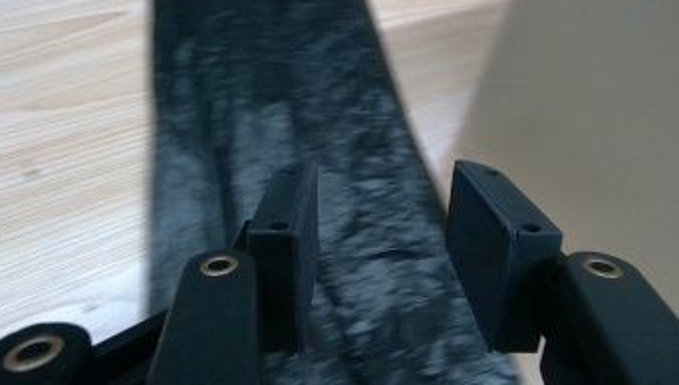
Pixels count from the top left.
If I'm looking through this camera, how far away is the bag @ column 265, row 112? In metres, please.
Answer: 0.195 metres
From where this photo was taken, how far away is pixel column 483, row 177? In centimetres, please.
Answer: 9.5 centimetres
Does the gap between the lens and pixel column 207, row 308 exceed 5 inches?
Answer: No
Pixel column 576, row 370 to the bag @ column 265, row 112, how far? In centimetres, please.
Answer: 16.0 centimetres
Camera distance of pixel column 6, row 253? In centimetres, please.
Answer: 15.9 centimetres
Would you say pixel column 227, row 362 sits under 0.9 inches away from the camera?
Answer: No
